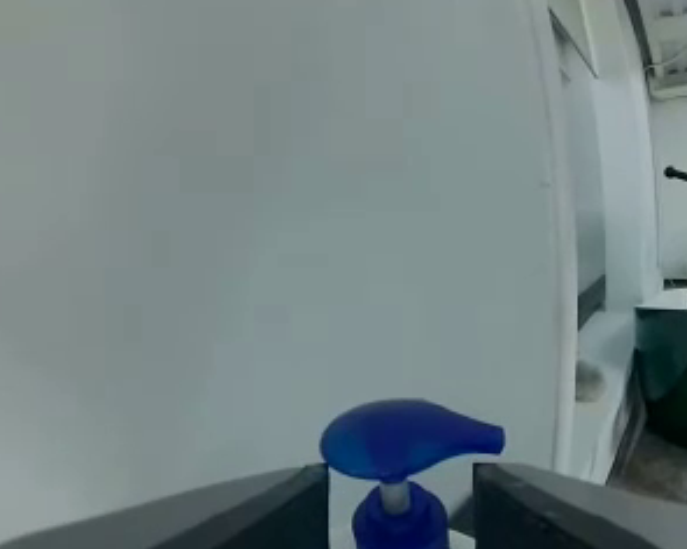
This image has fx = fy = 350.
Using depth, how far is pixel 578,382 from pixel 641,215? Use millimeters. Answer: roughly 1303 mm
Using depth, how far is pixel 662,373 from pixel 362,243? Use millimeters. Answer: roughly 1534 mm
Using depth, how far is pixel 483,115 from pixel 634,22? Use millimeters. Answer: roughly 3774 mm
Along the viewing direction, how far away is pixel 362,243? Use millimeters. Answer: roughly 185 mm
